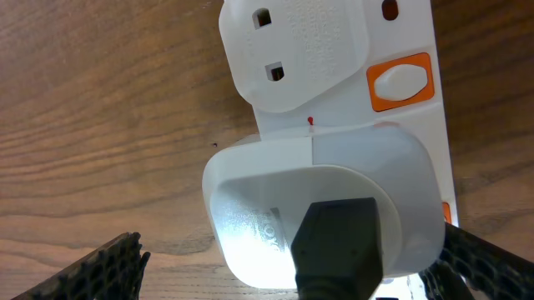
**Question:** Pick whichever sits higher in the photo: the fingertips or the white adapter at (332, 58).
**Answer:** The white adapter at (332, 58).

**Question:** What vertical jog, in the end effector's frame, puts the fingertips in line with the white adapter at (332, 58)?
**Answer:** Up 6.1 cm.

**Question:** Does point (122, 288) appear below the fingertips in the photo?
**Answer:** Yes.

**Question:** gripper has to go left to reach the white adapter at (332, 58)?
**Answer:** No.

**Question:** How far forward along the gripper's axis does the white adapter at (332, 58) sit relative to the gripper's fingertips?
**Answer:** 2.1 cm.

